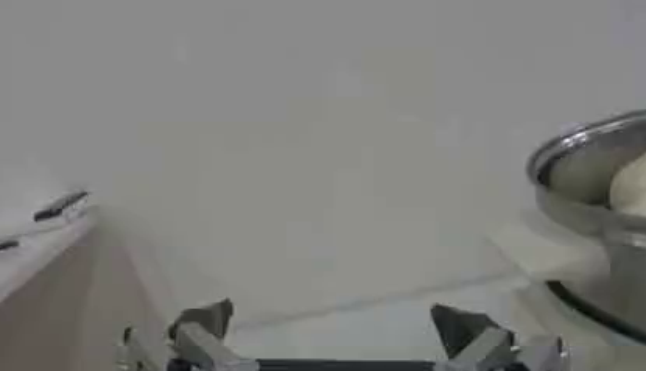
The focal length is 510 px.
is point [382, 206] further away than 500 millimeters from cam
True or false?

True.

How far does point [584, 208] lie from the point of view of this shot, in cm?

29.3

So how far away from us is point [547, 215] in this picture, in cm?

34.0

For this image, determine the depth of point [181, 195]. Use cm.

66.5

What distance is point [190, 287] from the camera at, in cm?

70.2

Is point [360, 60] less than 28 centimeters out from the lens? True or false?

False.

